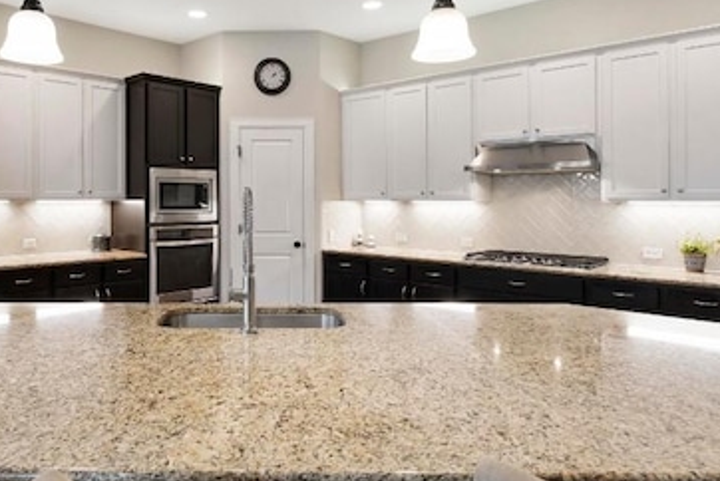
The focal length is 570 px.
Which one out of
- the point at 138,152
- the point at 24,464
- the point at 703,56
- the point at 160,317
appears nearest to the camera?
the point at 24,464

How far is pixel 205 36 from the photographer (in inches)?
206

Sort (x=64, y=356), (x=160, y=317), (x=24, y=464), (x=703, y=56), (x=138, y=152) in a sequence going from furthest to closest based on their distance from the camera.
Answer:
1. (x=138, y=152)
2. (x=703, y=56)
3. (x=160, y=317)
4. (x=64, y=356)
5. (x=24, y=464)

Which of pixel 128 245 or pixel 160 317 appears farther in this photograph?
pixel 128 245

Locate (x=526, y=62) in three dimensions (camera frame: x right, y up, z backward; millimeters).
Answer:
(1215, 1360, -4511)

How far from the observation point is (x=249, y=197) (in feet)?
7.01

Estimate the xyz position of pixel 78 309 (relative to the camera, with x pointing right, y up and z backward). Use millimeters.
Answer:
(-1083, -267, -2057)

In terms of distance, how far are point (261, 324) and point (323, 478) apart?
129cm

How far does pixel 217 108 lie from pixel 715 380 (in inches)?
176

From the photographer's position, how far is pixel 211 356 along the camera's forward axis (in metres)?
1.54

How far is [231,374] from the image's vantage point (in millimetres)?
1398

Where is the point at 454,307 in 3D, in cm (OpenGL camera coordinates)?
(35, -25, -236)

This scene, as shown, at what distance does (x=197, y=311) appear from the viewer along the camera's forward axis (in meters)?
2.09

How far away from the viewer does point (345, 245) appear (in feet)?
18.3

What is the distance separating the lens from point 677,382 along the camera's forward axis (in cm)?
150

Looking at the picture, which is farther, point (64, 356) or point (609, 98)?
point (609, 98)

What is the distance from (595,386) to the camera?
1441mm

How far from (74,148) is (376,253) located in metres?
2.75

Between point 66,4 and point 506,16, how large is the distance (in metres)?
3.66

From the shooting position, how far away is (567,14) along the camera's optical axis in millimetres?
4660

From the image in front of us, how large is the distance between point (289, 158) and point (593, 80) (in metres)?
2.50

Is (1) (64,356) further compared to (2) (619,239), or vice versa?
(2) (619,239)

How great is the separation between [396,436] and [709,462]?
19.5 inches
